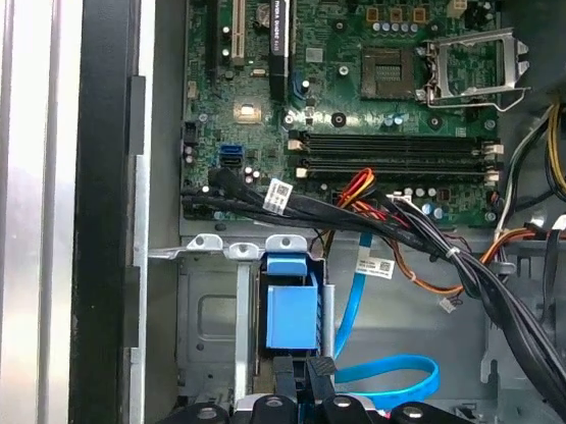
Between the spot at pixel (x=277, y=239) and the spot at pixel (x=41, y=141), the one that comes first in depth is the spot at pixel (x=277, y=239).
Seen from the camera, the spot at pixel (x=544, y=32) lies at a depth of 0.280 meters.
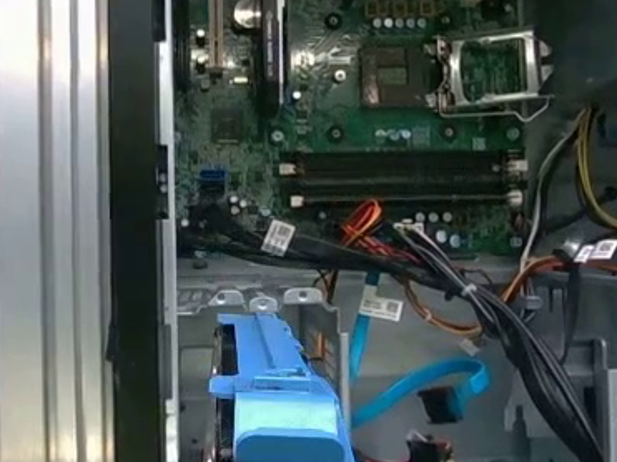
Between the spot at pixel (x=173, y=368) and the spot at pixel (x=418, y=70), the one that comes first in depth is the spot at pixel (x=173, y=368).
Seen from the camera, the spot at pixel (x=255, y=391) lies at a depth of 0.126 meters.
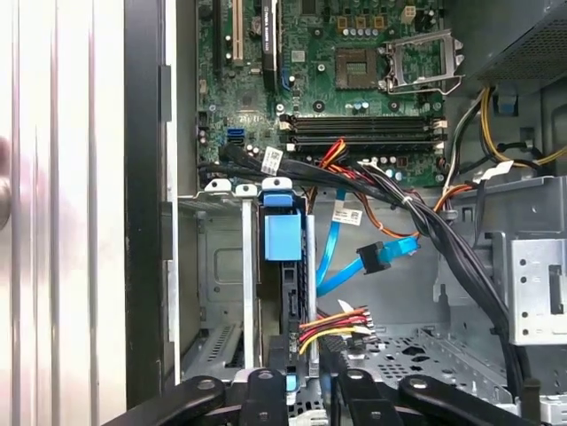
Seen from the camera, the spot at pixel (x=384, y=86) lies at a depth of 0.349 meters.
